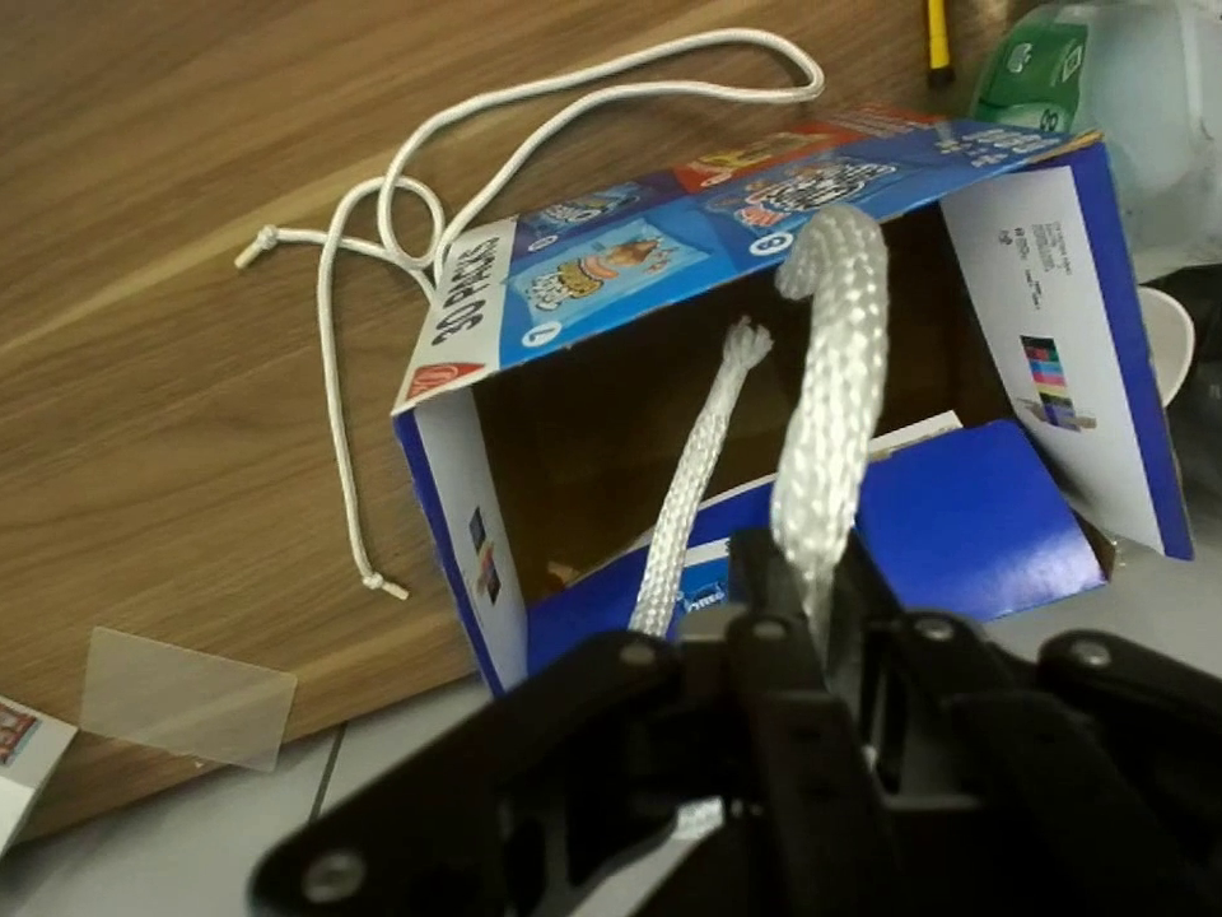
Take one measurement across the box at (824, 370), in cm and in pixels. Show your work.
Actual span ≈ 25.0 cm
Edge pixels: (405, 451), (1138, 310)
Span in pixels = sqrt((1138 - 405)^2 + (451 - 310)^2) = 746 px
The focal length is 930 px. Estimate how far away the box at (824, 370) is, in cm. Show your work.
Distance from the camera = focal length * actual span / span in pixels = 930 * 25.0 / 746 = 31.2 cm
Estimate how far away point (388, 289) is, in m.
0.530
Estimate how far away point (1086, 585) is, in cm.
34.9
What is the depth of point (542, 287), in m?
0.354
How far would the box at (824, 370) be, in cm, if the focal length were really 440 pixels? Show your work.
Distance from the camera = focal length * actual span / span in pixels = 440 * 25.0 / 746 = 14.7 cm
